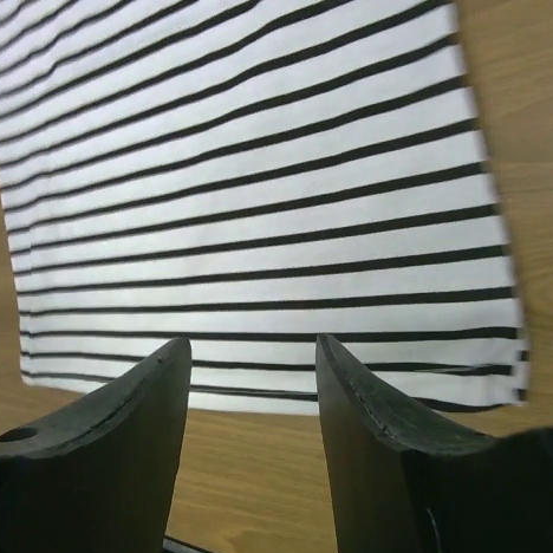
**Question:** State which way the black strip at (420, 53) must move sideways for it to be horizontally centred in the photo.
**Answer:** Left

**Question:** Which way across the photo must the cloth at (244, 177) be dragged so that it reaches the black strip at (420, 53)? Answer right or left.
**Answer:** Right

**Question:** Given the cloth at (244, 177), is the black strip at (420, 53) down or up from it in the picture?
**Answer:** Up

